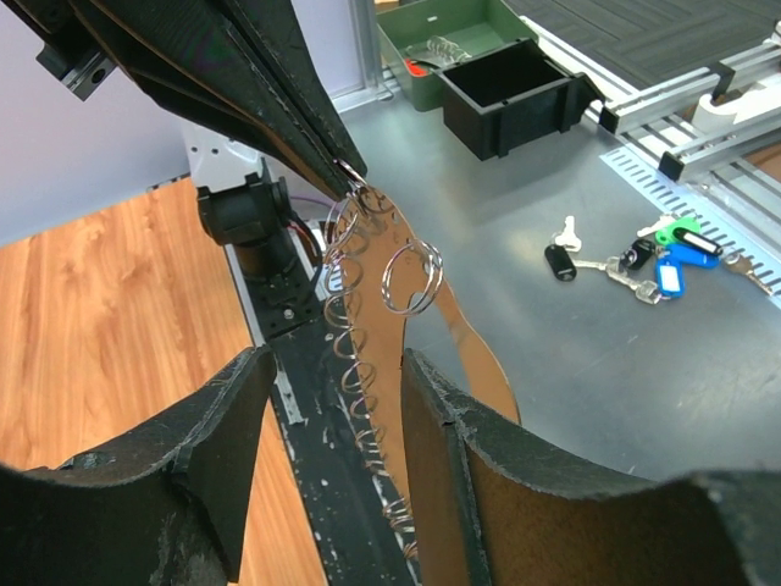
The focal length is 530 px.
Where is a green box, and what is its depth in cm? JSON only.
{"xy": [496, 29], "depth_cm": 83.7}
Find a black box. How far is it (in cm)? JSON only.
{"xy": [518, 98], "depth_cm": 61.3}
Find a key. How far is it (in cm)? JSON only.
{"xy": [737, 263], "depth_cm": 51.5}
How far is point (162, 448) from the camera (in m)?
0.08
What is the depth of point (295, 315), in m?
0.57
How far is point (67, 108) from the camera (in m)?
0.71
